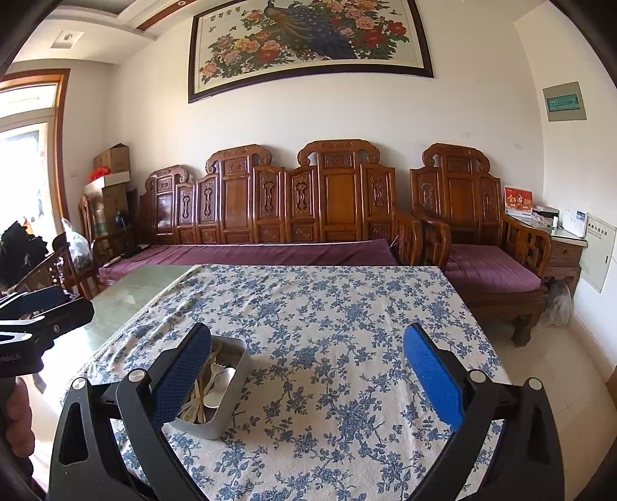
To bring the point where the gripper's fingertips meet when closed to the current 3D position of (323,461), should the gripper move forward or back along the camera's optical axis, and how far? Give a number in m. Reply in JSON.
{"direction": "forward", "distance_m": 0.119}

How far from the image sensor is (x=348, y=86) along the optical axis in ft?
4.061

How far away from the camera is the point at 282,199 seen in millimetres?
1507

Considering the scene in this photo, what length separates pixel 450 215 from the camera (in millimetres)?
1302

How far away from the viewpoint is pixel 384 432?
0.923 ft

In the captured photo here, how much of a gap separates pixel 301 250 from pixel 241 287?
0.642 meters

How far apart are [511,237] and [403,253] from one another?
2.751 feet

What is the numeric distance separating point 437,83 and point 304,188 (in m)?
1.225

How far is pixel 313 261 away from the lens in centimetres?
120.7

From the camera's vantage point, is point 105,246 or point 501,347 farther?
point 105,246

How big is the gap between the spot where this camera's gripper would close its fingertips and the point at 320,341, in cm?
40.4

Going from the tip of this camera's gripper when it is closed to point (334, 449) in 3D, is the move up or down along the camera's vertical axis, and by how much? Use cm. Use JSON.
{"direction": "down", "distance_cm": 24.2}

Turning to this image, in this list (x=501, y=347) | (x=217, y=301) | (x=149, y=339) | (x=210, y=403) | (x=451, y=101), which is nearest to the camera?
(x=210, y=403)

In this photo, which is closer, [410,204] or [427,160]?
[427,160]

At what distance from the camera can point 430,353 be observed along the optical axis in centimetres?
8.6

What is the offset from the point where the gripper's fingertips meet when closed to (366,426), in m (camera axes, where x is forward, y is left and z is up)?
(0.170, -0.093, -0.225)

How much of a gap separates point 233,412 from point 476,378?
1.305 ft

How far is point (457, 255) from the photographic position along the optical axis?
42.68 inches

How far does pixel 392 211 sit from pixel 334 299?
945 mm

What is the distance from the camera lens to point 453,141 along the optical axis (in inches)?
48.13

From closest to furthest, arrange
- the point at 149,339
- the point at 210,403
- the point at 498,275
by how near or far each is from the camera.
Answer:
1. the point at 210,403
2. the point at 149,339
3. the point at 498,275

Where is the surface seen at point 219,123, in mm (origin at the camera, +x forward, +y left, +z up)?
(1468, 652, 1016)

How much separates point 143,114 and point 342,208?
201.4cm

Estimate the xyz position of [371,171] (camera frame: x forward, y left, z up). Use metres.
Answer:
(1.368, -0.398, 0.550)

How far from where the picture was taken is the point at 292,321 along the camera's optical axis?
0.581 meters

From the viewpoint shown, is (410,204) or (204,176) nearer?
(410,204)

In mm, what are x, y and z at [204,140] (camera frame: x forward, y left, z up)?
(1530, 787, 920)
